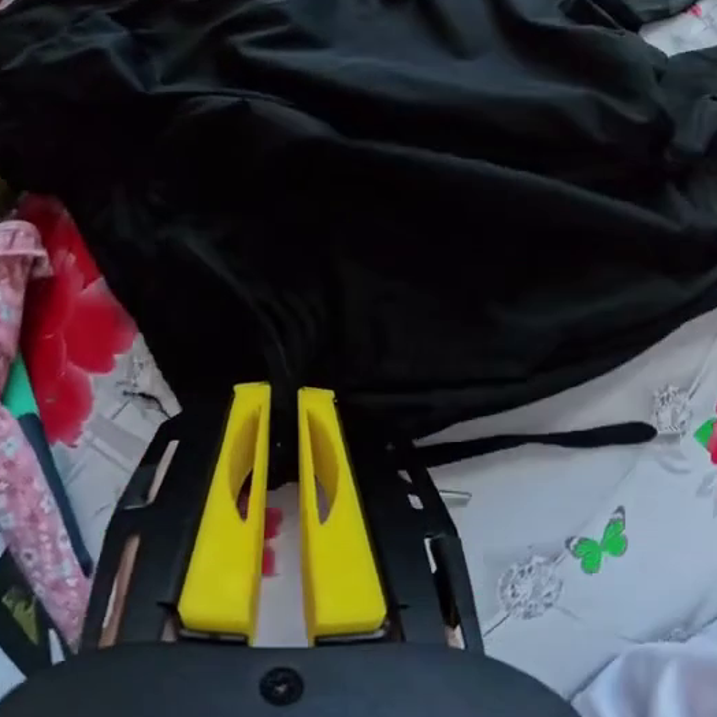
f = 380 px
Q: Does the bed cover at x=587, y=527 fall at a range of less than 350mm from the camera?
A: Yes.
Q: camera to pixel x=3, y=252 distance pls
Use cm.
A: 15.9cm.
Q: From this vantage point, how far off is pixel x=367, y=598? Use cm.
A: 6.2cm.
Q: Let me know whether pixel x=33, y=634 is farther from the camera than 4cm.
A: Yes.
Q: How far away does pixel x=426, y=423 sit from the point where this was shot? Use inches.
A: 7.3in.
